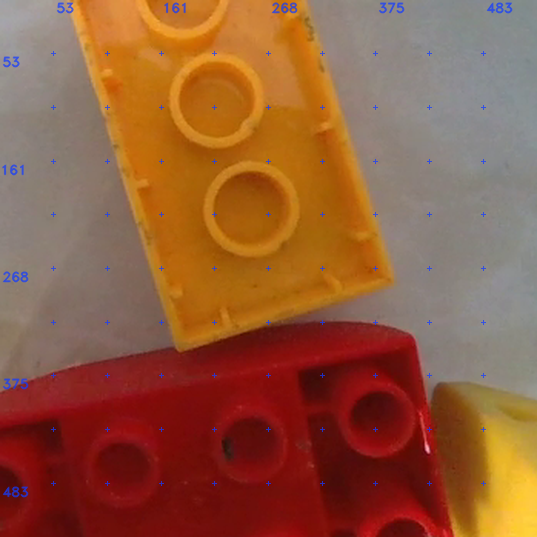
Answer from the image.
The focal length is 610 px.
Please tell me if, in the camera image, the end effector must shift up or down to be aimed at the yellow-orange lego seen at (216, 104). up
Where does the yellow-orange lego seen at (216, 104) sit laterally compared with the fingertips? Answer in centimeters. 0.4 to the right
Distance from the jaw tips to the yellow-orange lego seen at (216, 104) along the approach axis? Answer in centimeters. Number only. 1.6
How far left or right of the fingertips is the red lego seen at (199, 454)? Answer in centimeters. 0.1 to the right
